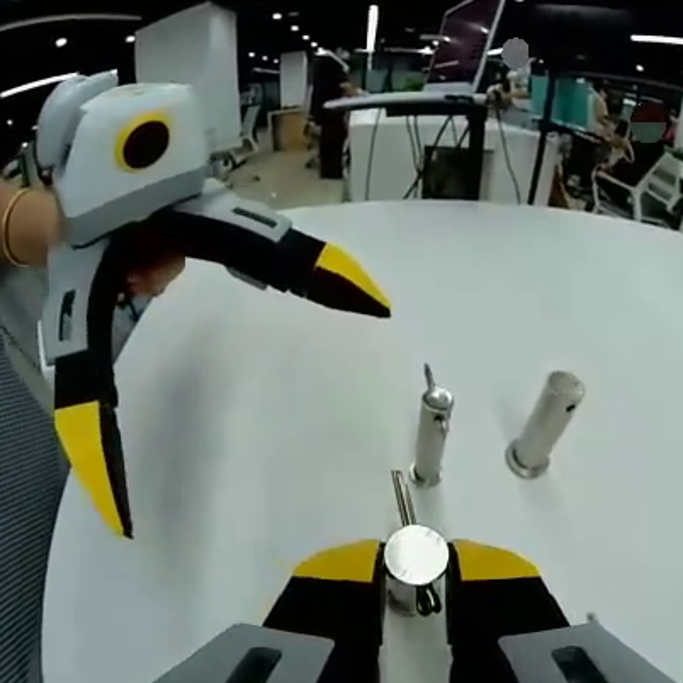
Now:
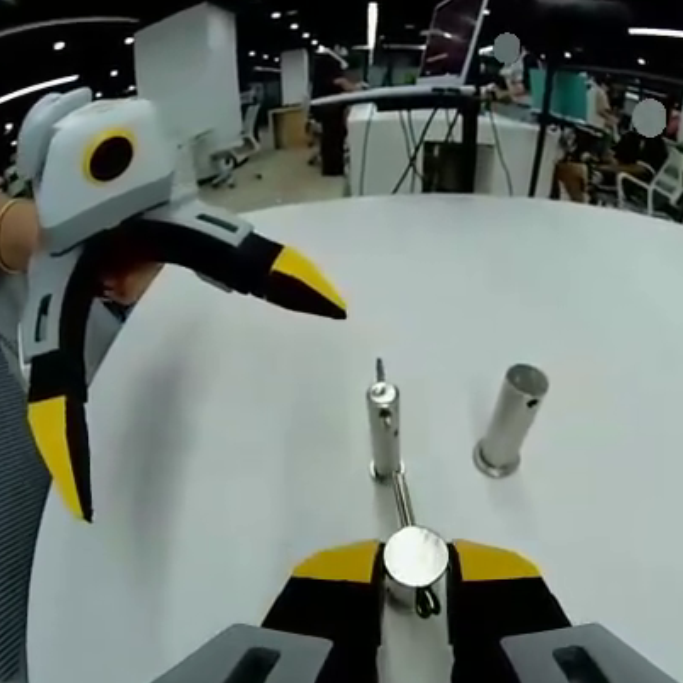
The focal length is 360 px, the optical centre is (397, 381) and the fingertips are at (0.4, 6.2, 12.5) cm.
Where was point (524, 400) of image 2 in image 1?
[564, 405]
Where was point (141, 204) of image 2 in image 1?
[174, 196]
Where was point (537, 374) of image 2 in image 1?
[575, 381]
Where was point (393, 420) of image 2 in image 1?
[446, 424]
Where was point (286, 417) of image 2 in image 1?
[319, 419]
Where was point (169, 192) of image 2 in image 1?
[202, 185]
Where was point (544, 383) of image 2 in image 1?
[581, 389]
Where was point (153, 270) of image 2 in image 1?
[178, 267]
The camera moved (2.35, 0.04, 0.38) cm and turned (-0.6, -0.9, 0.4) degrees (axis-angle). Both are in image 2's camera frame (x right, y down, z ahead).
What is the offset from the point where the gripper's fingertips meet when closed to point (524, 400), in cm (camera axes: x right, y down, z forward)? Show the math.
Match in image 1: (564, 405)
Lens distortion: too large to triangulate
Depth ~ 14.4 cm
Right of the camera ~ 5.3 cm
Down from the camera ~ 0.8 cm
Offset = (right, down, depth) - fingertips = (5.3, 0.8, 14.4) - (0.4, 6.2, 12.5) = (4.9, -5.4, 1.9) cm
Between the fingers? no
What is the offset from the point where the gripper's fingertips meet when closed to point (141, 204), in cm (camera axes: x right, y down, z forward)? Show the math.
Match in image 1: (174, 196)
Lens distortion: too large to triangulate
Depth ~ 13.3 cm
Right of the camera ~ -13.2 cm
Down from the camera ~ -9.1 cm
Offset = (right, down, depth) - fingertips = (-13.2, -9.1, 13.3) - (0.4, 6.2, 12.5) = (-13.6, -15.3, 0.8) cm
Between the fingers? no
